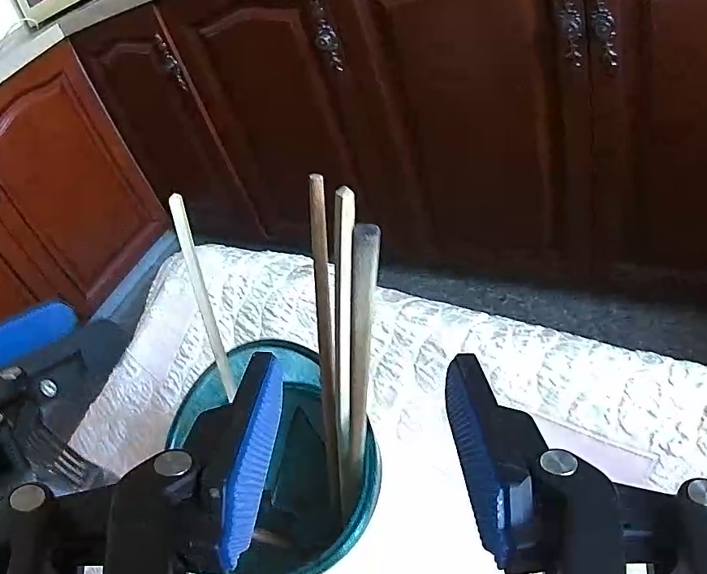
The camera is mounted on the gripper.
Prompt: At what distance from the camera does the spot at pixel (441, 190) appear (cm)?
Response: 92 cm

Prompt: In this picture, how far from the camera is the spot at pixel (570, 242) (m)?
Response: 0.87 m

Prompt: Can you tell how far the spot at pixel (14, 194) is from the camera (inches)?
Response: 40 in

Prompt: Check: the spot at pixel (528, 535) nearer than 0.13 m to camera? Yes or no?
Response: yes

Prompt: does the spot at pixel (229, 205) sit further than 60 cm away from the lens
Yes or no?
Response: yes

